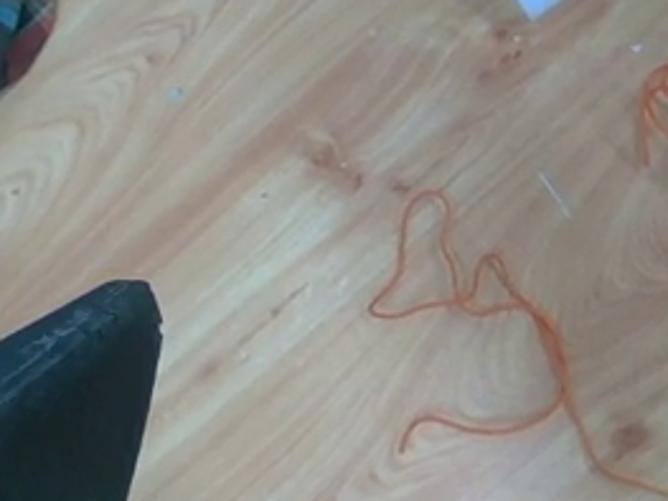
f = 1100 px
Checking: how far is pixel (29, 461) from my camera right now (inches)? Answer: I'd estimate 4.4 inches.
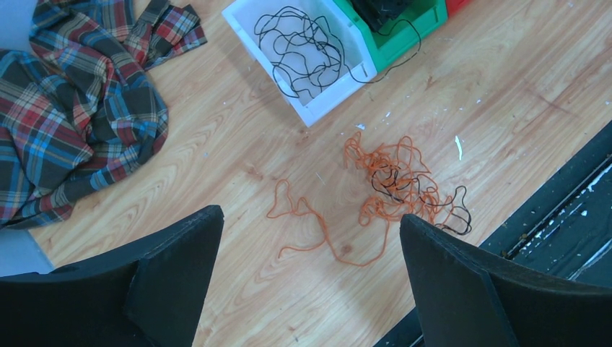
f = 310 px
Checking: how far is pixel (382, 213) from my camera right now (inches)? Answer: I'd estimate 16.9 inches.
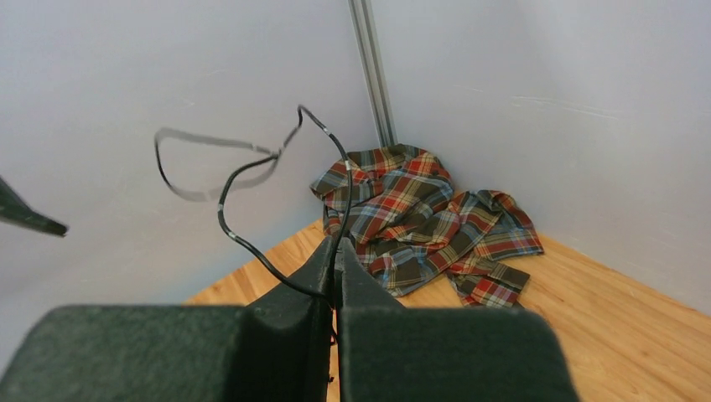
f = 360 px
Checking: how far is pixel (319, 74) from my camera right now (inches)? Answer: I'd estimate 27.8 inches.
